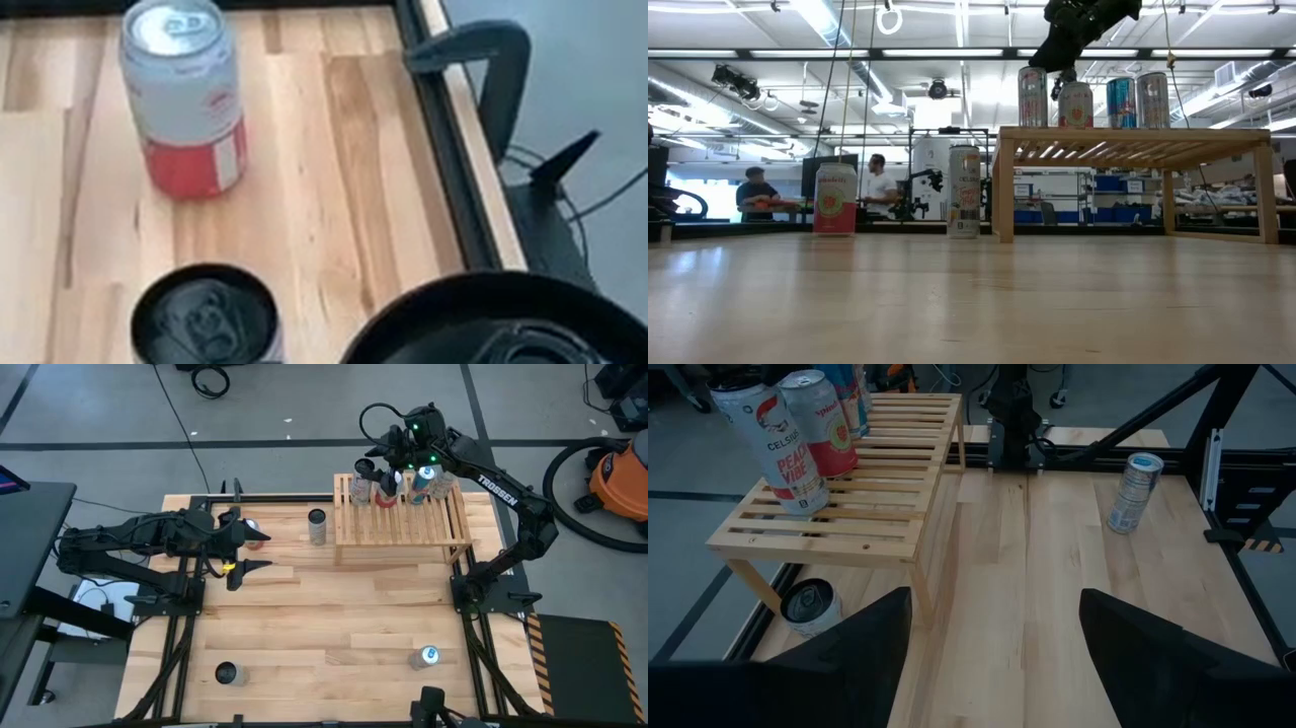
> pixel column 86, row 49 vs pixel column 468, row 8, which is further away
Pixel column 468, row 8.
> From where this photo was taken, how far away is pixel column 430, row 93, in cm? Roughly is fine. Say it as you would aloud.
Sixty-one centimetres.
> How far away from the viewer does pixel column 28, row 234 sit, in cm? Roughly is fine. Say it as you would aloud.
Fifty-three centimetres.
> Is pixel column 598, row 28 more distant from the camera than 300 centimetres?
No.
> Give me the depth of pixel column 299, row 270. Measure in cm. Roughly is fine. Say it as you would aloud.
Fifty-two centimetres.
> Give me the range from the camera to pixel column 423, row 251. Measure in cm. Roughly is fine. Say it as you would aloud.
Fifty-three centimetres.
> Taking depth into account, what's the distance between pixel column 598, row 28 and pixel column 299, row 270, in cm? Roughly is fine. Say it as you would aloud.
One hundred seventy-three centimetres.
